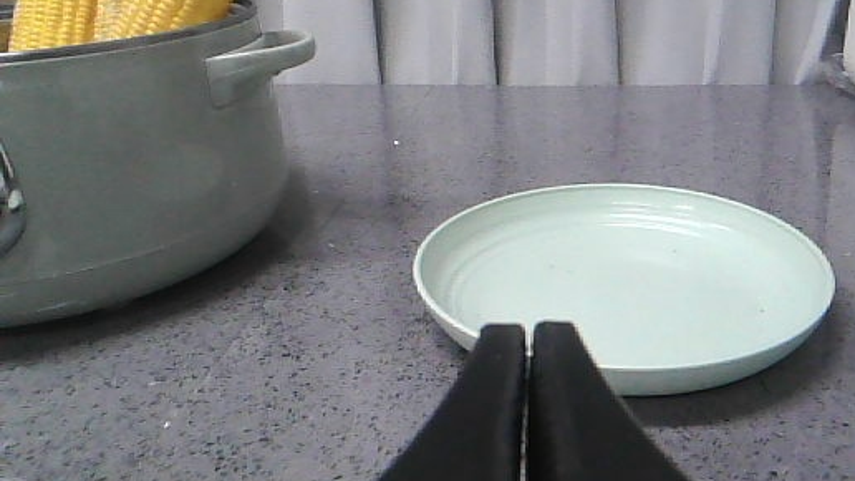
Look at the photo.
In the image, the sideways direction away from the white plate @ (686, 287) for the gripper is left.
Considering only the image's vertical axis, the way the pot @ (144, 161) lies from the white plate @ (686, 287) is up.
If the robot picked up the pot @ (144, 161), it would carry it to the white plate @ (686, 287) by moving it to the right in the frame.
